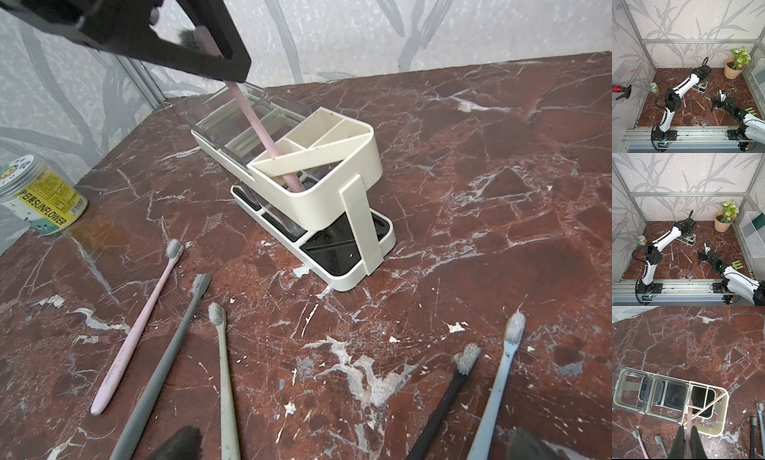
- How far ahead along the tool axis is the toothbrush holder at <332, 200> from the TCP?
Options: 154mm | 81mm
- 154mm
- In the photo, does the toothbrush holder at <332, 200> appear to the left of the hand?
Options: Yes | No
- Yes
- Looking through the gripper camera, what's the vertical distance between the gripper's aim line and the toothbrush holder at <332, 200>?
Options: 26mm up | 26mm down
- 26mm up
